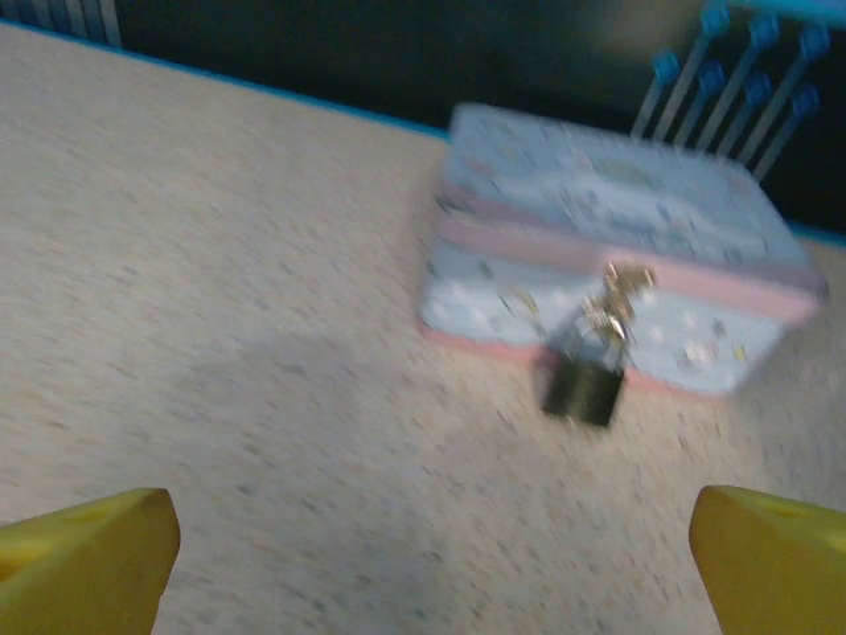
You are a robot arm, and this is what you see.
Are the robot's fingers to the left of the pastel cartoon-printed tin seen at (547,199)?
1) Yes
2) No
Answer: 1)
The padlock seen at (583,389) remains still. In the picture, must the pastel cartoon-printed tin seen at (547,199) travel down or up to get to it?
1) down
2) up
Answer: 1)
Does a forward translation of 40 cm carry the gripper's fingertips past the point level with the pastel cartoon-printed tin seen at (547,199)?
1) Yes
2) No
Answer: 1)
In the camera image, which side of the gripper is the padlock on: left or right?
1) right
2) left
Answer: 1)
